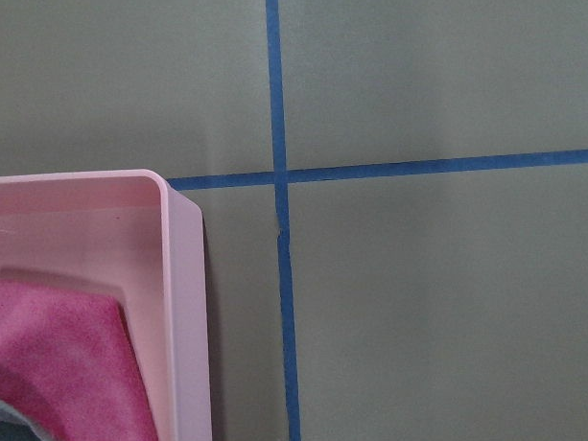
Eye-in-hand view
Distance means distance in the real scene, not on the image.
Prompt: Could you work out the distance between point (223, 79) and point (390, 287)? Reply in plain English.
Response: About 21.2 cm, straight-line.

Prompt: Point (291, 125) — depth? Reply in plain English.
Response: About 35.3 cm from the camera.

Prompt: Depth reading at point (317, 407)? Reply in plain English.
Response: 34.3 cm from the camera.

Prompt: 60 cm: is point (420, 232) farther than that from the camera? Yes or no?
Response: No.

Prompt: What's the depth to point (58, 277)? Reply in plain English.
Response: It's about 36.1 cm away.

Prompt: What distance is point (223, 79) from the camera at? Reply in plain English.
Response: I'd say 35.8 cm.

Prompt: how about point (489, 383), is it farther than 70 cm from the camera
Yes or no?
Response: No.

Prompt: How far apart, point to point, are point (291, 125) and point (58, 277)? Reply in plain English.
Response: 22.6 cm

